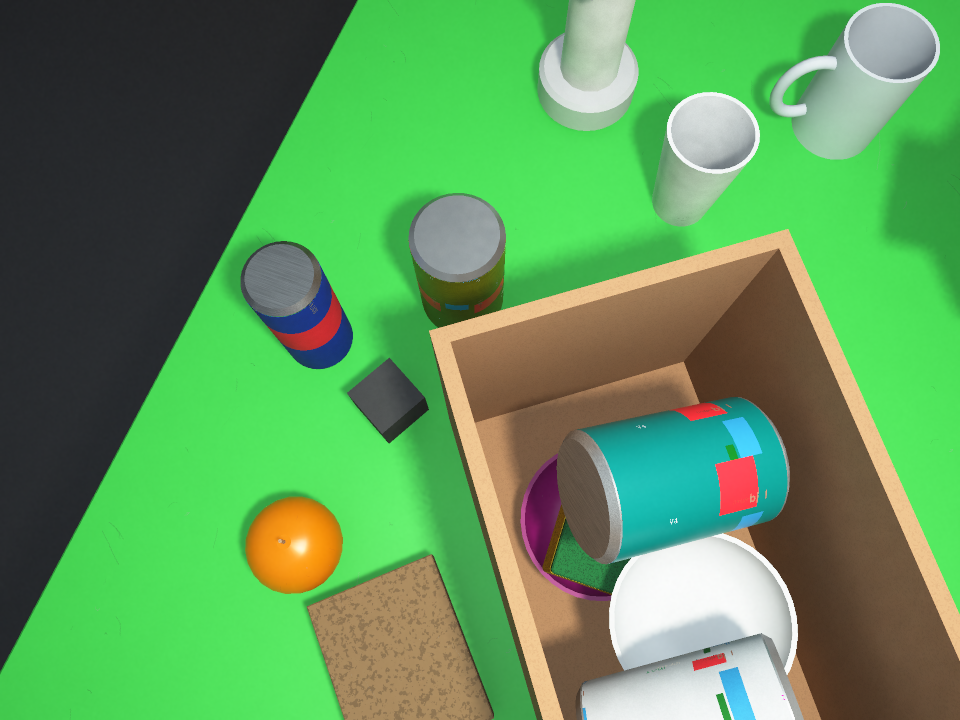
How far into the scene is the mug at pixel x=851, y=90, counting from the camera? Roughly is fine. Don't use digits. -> Sixty-one centimetres.
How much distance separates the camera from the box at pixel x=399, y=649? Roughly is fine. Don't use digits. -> Fifty-five centimetres.
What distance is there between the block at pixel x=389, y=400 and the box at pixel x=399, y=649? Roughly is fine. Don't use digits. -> Seventeen centimetres.
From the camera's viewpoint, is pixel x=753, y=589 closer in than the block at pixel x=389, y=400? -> Yes.
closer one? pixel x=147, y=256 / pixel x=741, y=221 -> Pixel x=741, y=221.
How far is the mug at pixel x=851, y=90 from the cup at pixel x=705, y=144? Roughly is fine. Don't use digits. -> Eleven centimetres.
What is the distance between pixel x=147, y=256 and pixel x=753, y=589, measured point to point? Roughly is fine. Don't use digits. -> One hundred twenty-seven centimetres.
